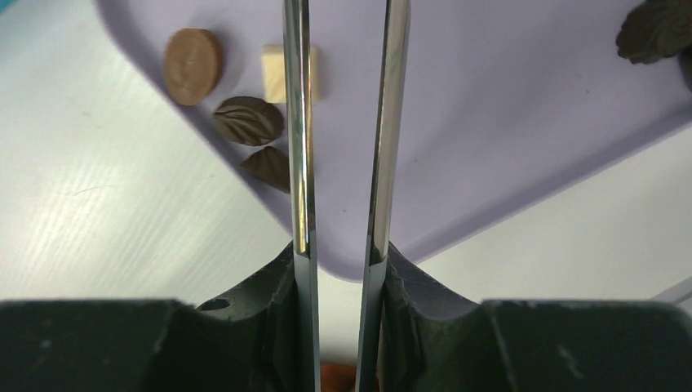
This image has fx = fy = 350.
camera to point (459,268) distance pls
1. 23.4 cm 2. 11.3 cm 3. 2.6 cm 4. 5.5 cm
1. 23.4 cm
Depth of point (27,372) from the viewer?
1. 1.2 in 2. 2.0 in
1. 1.2 in
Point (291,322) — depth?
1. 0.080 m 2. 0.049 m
1. 0.080 m
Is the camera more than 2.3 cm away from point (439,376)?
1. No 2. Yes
2. Yes
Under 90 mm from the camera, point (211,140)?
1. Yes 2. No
2. No
